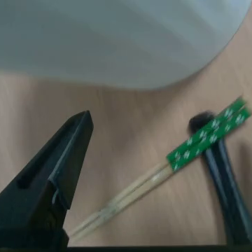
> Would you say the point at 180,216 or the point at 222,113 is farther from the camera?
the point at 180,216
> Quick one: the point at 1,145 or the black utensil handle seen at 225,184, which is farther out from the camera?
the point at 1,145
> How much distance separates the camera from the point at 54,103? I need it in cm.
approx. 22.3 centimeters
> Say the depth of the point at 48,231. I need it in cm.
approx. 8.0 centimeters
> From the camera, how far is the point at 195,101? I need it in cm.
approx. 15.9 centimeters
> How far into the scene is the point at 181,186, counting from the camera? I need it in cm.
approx. 16.5 centimeters
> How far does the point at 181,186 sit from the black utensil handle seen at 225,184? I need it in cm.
approx. 3.4 centimeters
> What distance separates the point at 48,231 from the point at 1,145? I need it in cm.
approx. 23.5 centimeters
